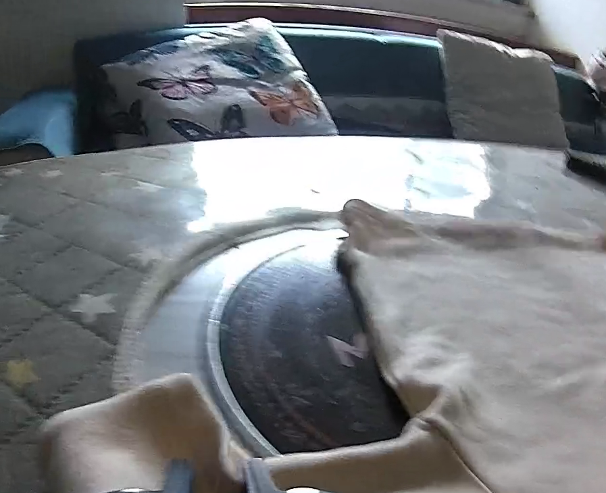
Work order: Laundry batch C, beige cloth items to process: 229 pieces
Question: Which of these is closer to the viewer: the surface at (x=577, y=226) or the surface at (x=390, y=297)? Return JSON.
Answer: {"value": "surface at (x=390, y=297)"}

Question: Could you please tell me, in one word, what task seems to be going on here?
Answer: Folding

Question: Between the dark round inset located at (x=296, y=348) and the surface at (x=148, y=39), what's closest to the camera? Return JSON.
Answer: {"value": "dark round inset located at (x=296, y=348)"}

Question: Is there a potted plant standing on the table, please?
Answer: No, there is no potted plant on the table.

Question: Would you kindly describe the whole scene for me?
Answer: A beige piece of cloth lies on a table with a grey, star-patterned quilted cover and a dark round area in the middle. The tips of a gripper are visible at the bottom edge, close to the cloth. Behind the table is a dark green sofa with a butterfly-print pillow and a plain light-coloured pillow.

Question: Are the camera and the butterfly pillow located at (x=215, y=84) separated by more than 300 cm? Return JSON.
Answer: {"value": false}

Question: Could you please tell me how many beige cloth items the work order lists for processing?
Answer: 229 pieces

